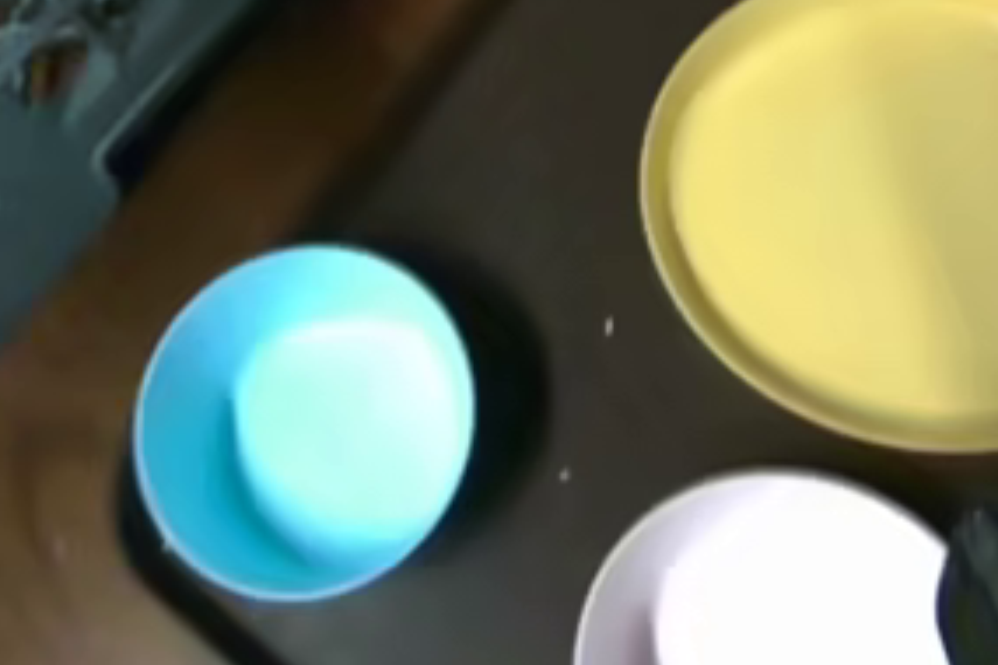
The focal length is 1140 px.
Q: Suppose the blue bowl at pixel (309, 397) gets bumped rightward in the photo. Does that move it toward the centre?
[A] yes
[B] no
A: [A]
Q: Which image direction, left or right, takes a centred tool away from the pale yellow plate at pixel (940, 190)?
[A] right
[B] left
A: [B]
